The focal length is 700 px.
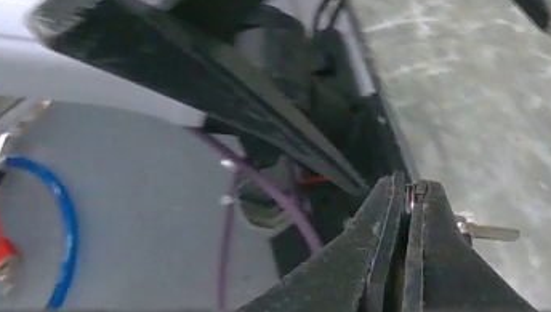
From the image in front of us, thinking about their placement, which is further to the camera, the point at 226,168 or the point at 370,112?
the point at 226,168

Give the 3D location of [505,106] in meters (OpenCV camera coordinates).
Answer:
(0.164, -0.035, 0.478)

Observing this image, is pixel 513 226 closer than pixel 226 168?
Yes

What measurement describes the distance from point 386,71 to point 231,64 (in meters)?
0.351

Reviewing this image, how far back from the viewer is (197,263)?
622 mm

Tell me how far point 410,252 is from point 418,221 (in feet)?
0.043

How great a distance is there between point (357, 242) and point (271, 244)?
475 mm

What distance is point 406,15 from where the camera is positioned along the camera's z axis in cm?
56.7

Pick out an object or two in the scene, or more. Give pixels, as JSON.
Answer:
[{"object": "key", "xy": [492, 232]}]

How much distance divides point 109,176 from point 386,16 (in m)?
0.327

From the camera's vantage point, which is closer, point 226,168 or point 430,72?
point 430,72

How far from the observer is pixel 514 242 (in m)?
0.443

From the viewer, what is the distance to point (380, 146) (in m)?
0.533

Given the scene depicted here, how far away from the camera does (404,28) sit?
563 mm

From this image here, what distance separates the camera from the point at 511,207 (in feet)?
1.481

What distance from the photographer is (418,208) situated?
0.119 metres

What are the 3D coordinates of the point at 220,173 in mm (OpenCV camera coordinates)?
(-45, 15, 639)

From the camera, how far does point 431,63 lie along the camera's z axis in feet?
1.747
